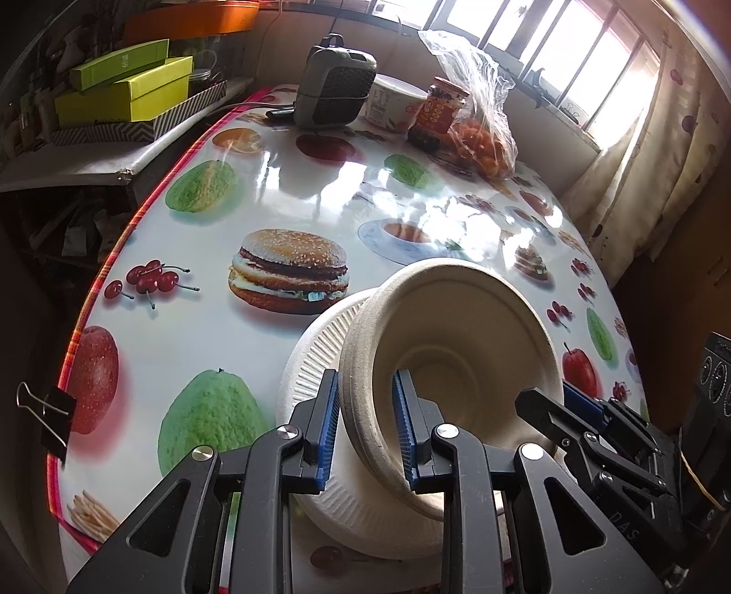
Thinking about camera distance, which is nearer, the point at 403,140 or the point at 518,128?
the point at 403,140

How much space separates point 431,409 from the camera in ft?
0.30

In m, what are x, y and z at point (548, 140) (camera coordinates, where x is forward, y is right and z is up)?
(0.580, 0.538, 0.485)

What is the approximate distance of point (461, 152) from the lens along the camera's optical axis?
43.8 cm

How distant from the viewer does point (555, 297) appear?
31.8 cm

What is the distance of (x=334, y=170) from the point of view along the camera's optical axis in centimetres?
30.5

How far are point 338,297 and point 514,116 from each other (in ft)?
2.42

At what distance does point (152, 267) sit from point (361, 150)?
0.31m

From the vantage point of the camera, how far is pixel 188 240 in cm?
19.8

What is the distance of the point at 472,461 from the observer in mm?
64

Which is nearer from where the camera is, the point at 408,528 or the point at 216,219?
the point at 408,528

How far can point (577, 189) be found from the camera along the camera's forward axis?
2.111 feet

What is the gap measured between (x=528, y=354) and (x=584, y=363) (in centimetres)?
21.6

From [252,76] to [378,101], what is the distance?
1.234 feet

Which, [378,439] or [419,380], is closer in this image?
[378,439]

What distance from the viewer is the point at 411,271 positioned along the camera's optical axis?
0.447 ft

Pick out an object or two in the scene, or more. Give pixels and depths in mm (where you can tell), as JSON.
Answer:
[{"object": "white ribbed paper plate", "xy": [315, 366], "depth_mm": 161}, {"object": "binder clip", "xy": [50, 411]}, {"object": "grey heater", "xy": [334, 87], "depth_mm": 291}, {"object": "beige paper bowl", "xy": [457, 352], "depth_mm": 173}, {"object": "jar", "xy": [439, 114], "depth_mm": 369}, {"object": "table", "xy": [274, 183], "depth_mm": 263}]

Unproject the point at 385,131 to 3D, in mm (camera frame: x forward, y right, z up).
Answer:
(426, 39, 308)
